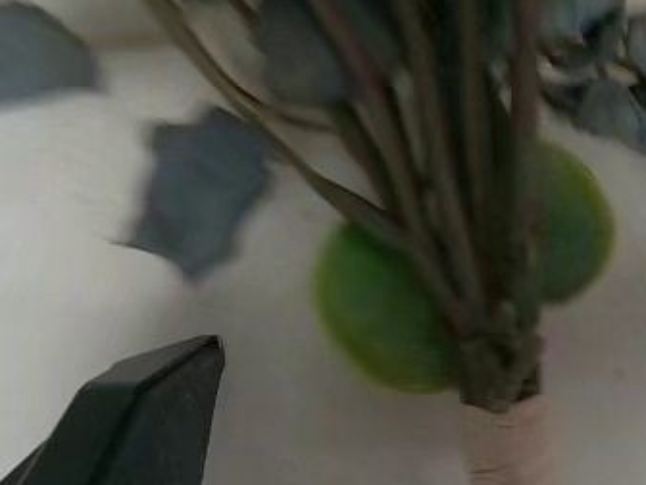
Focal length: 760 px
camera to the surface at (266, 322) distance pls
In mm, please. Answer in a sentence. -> The camera is separated from the surface at (266, 322) by 118 millimetres.
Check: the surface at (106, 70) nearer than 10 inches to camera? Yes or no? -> yes
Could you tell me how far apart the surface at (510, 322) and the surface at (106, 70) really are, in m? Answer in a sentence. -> As the crow flies, the surface at (510, 322) to the surface at (106, 70) is 0.073 metres.
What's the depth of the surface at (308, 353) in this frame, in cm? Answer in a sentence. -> The camera sees the surface at (308, 353) at a depth of 11.7 centimetres.
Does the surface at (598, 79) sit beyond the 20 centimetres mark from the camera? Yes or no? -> no
